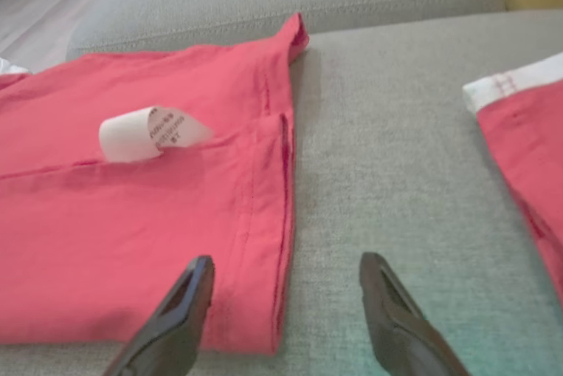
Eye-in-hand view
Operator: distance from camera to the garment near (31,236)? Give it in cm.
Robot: 15.1cm.
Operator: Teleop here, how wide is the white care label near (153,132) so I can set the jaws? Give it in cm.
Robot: 2.0cm.
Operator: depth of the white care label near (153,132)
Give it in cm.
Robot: 15.2cm.
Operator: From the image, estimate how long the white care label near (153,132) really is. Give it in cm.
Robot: 4.3cm.
